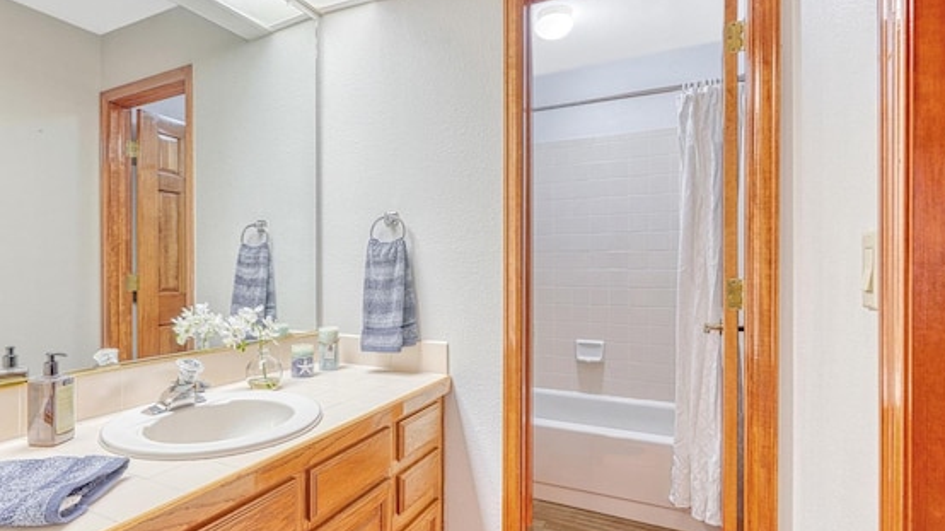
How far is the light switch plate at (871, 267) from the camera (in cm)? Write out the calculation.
Edge pixels: (870, 232), (870, 310)
True span ≈ 11.1 cm
Apparent span = 310 - 232 = 78 px
Focal length ≈ 480 px
Distance from the camera = focal length · true span / apparent span = 480 · 11.1 / 78 = 68.3 cm
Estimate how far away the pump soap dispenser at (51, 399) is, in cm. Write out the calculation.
Edge pixels: (50, 352), (50, 447)
True span ≈ 19.9 cm
Apparent span = 447 - 352 = 95 px
Distance from the camera = focal length · true span / apparent span = 480 · 19.9 / 95 = 100.5 cm
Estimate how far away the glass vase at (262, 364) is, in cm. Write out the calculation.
Edge pixels: (264, 345), (264, 389)
True span ≈ 14.6 cm
Apparent span = 389 - 345 = 44 px
Distance from the camera = focal length · true span / apparent span = 480 · 14.6 / 44 = 159.3 cm
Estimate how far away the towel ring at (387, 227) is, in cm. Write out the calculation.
Edge pixels: (369, 226), (405, 226)
True span ≈ 13.8 cm
Apparent span = 405 - 369 = 36 px
Distance from the camera = focal length · true span / apparent span = 480 · 13.8 / 36 = 184.0 cm
